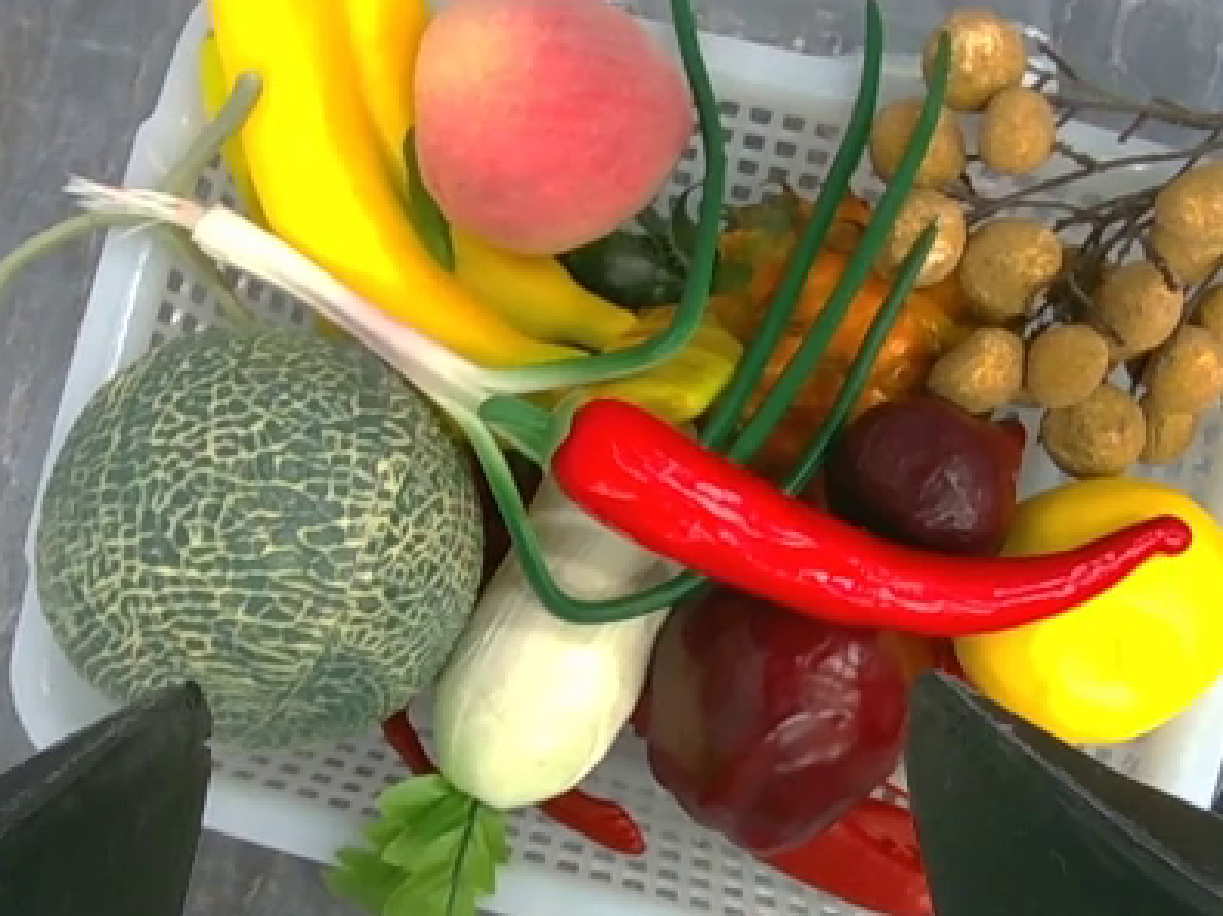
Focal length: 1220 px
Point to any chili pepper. (859,543)
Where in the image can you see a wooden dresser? No wooden dresser in this image
